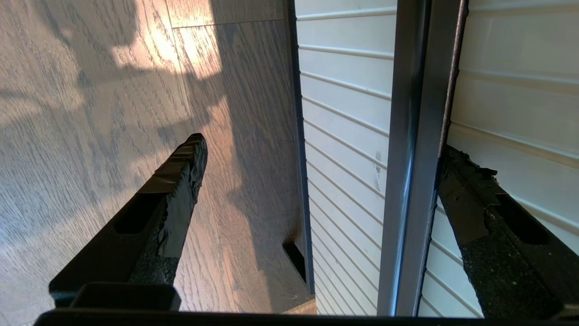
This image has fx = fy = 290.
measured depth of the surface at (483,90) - 10.4 centimetres
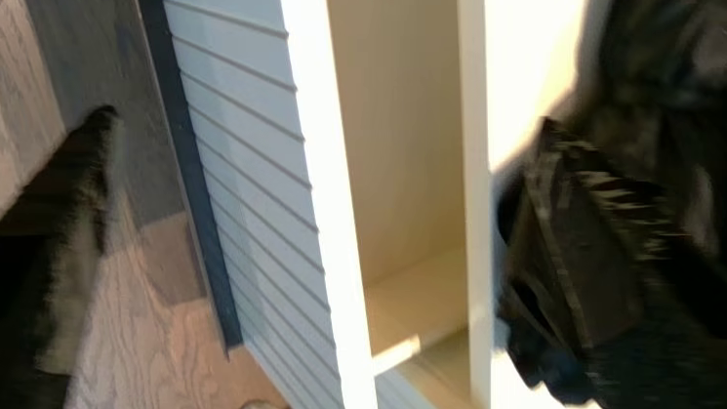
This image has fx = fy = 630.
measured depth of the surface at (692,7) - 27.8 centimetres
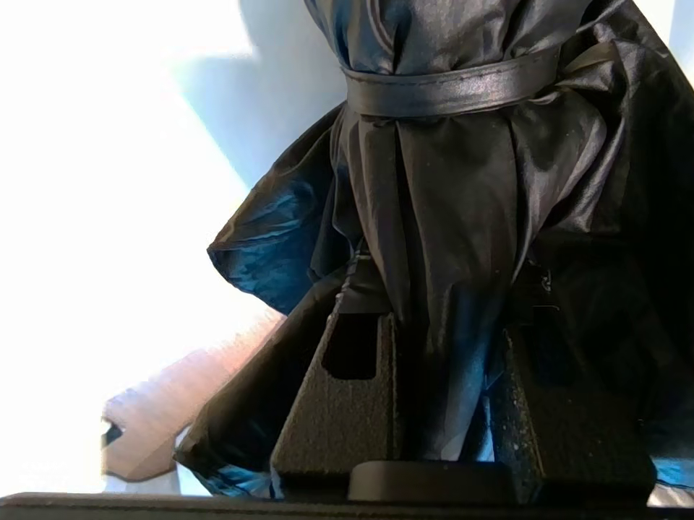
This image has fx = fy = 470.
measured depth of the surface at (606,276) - 11.8 centimetres
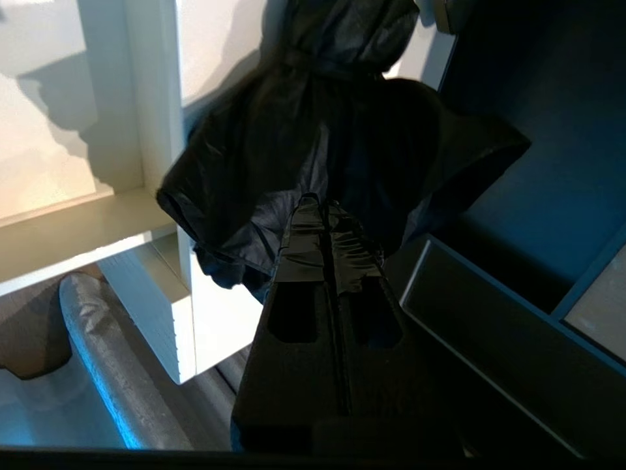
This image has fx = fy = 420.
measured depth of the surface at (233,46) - 24.2 centimetres
